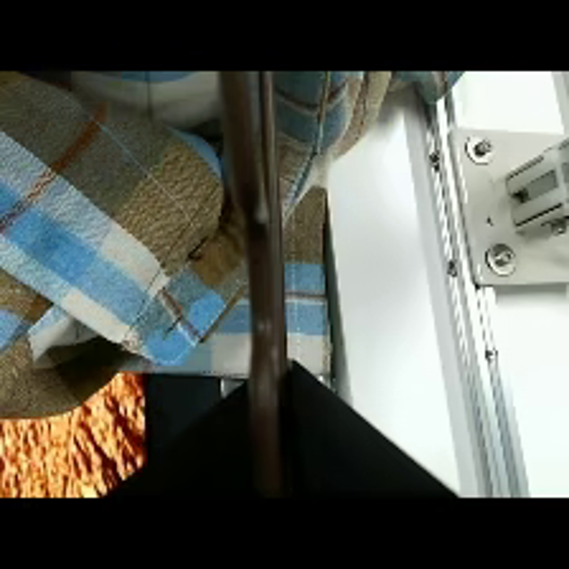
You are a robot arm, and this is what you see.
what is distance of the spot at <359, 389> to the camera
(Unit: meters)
The depth is 0.320 m.
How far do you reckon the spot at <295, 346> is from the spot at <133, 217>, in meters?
~0.146 m
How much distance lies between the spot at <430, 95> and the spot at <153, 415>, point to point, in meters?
0.237 m or so.
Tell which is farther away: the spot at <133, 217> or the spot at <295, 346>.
The spot at <295, 346> is further away.
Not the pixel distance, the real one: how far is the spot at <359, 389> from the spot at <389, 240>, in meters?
I get 0.089 m.
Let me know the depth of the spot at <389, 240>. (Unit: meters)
Approximately 0.348 m.
